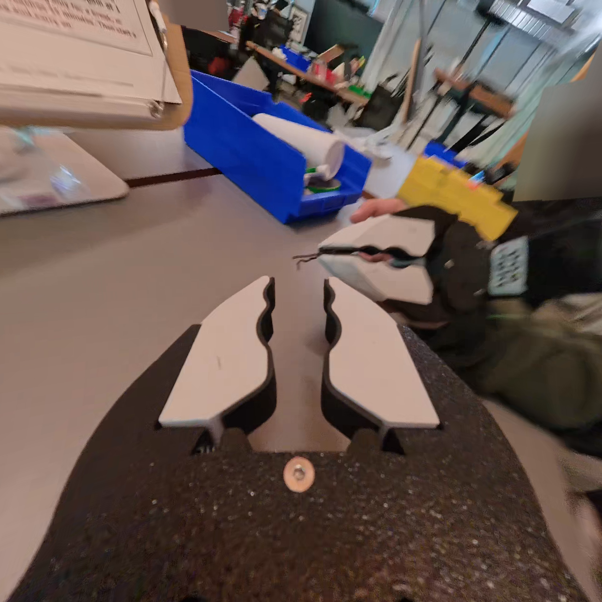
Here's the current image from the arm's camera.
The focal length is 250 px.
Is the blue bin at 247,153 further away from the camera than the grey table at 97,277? yes
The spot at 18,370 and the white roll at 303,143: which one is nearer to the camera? the spot at 18,370
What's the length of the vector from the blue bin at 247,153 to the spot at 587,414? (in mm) approximately 513 millimetres
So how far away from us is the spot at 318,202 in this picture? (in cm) approximately 38.6 centimetres
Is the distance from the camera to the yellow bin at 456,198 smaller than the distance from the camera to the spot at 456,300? no
